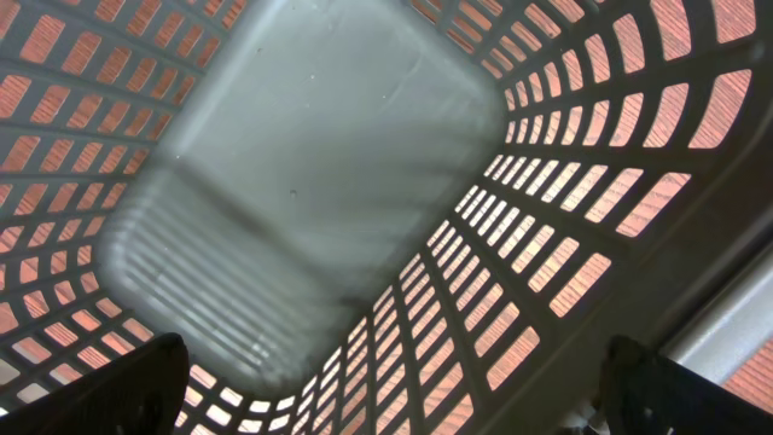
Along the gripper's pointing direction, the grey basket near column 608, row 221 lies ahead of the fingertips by 6.1 cm.
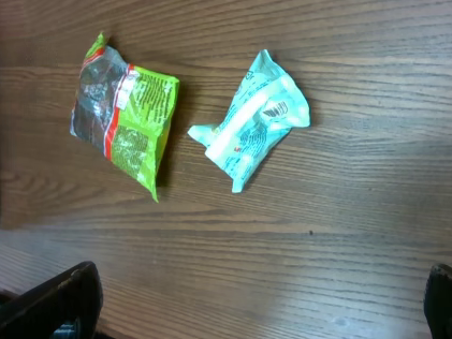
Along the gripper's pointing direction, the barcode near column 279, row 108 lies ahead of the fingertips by 23.7 cm.
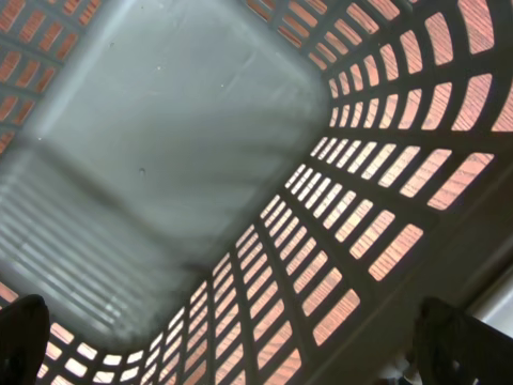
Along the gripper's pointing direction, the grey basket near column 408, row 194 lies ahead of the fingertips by 7.0 cm.
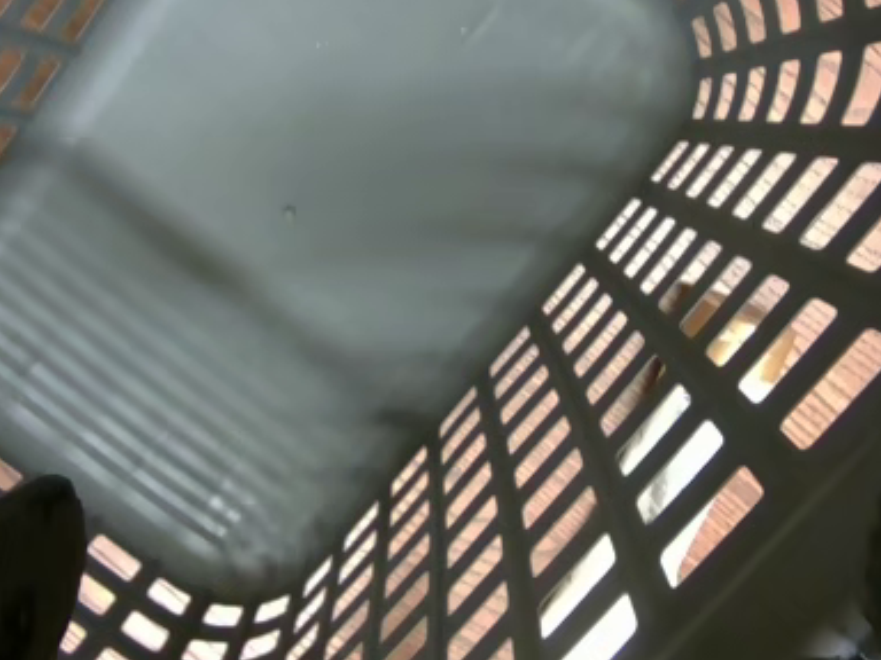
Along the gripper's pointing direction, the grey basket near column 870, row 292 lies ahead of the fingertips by 6.5 cm.
